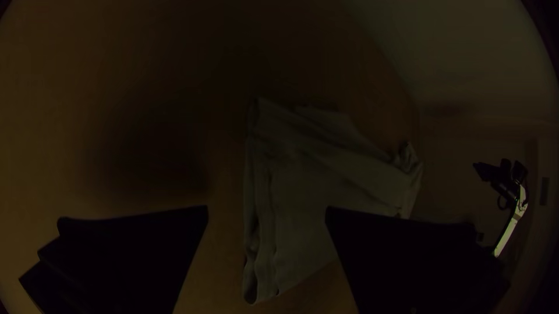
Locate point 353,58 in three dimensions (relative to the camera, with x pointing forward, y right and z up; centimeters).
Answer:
(26.9, 13.7, 16.1)

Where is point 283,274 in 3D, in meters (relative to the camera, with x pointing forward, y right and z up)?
(0.173, 0.017, -0.113)

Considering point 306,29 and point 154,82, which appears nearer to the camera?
point 154,82

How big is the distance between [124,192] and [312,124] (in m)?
0.163

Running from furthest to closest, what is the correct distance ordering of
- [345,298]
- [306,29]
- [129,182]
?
[345,298]
[306,29]
[129,182]

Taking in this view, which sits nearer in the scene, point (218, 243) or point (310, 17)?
point (218, 243)

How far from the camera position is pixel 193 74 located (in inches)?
4.72

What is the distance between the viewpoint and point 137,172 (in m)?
0.101

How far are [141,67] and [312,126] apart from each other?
0.498 feet

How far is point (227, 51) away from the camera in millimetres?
134

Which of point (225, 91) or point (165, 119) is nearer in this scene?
point (165, 119)

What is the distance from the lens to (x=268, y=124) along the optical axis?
0.157m

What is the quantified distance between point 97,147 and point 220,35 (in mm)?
116

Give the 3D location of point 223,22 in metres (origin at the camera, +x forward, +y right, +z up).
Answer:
(0.130, -0.034, 0.109)

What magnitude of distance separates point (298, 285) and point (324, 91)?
0.226 metres

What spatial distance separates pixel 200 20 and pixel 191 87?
0.057 m

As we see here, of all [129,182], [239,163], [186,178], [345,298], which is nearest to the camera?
[129,182]

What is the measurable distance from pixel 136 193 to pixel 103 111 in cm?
5.3

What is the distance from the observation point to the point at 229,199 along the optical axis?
142 mm

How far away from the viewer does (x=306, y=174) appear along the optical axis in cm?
18.0

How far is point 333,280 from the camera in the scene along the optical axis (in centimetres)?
25.7

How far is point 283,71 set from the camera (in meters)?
0.172

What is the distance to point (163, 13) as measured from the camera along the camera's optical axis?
9.8cm
